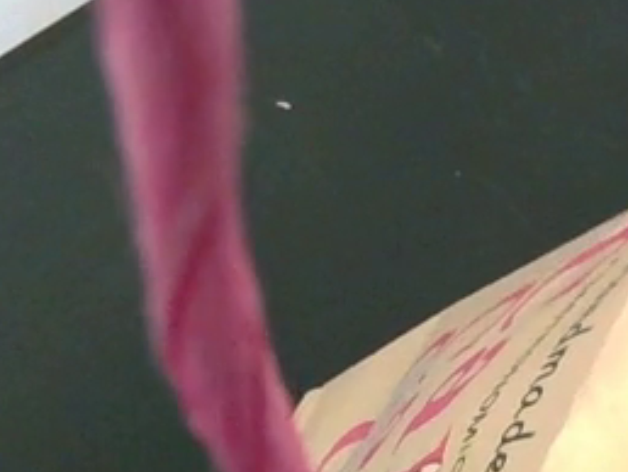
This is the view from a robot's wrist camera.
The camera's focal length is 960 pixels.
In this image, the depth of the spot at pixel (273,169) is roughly 52.8 centimeters.
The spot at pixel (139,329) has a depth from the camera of 47.0 centimeters.
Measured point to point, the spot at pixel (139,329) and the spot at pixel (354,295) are 10.2 centimeters apart.
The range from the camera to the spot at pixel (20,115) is 57.7 centimeters.
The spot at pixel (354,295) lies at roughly 46.7 centimeters from the camera.
